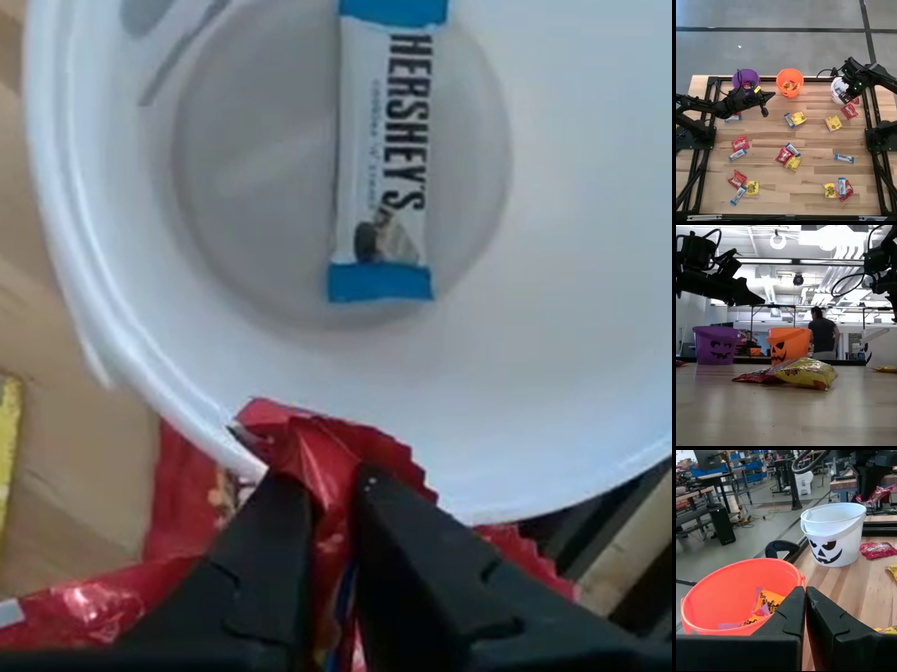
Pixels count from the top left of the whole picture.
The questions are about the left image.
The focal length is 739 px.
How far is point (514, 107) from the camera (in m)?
0.23
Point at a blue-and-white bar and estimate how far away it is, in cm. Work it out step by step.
Position in the image: (388, 140)
Endpoints: (339, 137), (429, 140)
Apparent size = √((429 − 339)² + (140 − 137)²) = 90 px
Physical size ≈ 2.8 cm
Depth = focal length × physical size ÷ apparent size = 739 × 2.8 ÷ 90 = 23.0 cm
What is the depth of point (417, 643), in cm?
7.1
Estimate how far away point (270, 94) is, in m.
0.23
